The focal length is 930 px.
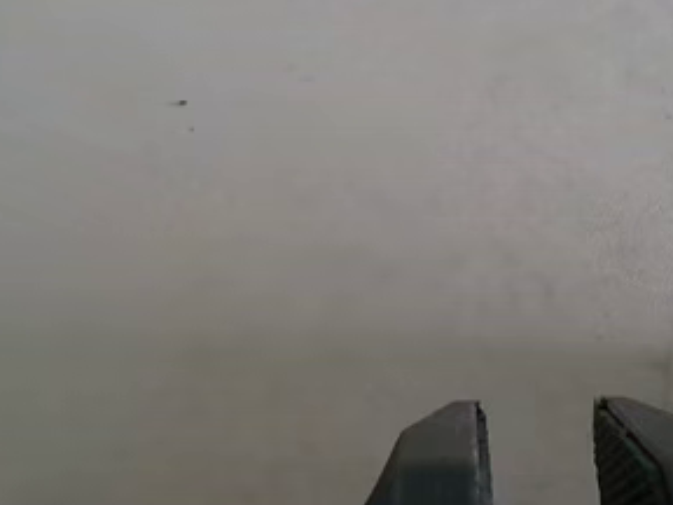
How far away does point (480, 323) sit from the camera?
0.174 m

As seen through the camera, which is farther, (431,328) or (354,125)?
(354,125)

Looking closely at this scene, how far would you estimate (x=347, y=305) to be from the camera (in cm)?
18.0

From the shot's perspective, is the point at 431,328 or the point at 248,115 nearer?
the point at 431,328

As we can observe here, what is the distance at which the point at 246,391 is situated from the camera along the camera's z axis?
0.543 feet

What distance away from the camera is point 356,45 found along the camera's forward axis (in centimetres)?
24.6

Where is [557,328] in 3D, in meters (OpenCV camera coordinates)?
(0.042, 0.014, 0.172)

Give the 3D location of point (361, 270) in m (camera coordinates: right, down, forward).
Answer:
(0.005, 0.004, 0.186)

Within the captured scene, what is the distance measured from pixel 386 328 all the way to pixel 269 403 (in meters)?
0.027

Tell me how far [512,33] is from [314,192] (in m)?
0.081

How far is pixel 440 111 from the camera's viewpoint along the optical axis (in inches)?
8.83

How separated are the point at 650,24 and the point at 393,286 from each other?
0.121 meters

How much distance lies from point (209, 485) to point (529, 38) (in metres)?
0.152

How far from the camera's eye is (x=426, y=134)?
0.218 meters

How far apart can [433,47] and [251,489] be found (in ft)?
0.448

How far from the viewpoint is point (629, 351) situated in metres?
0.167

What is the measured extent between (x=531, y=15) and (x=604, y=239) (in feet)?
0.296

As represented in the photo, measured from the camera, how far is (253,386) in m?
0.166

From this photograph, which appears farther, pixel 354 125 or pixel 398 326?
pixel 354 125

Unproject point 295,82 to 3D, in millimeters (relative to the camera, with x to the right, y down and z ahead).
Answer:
(-10, -41, 235)

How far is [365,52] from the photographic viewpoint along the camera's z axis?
244mm
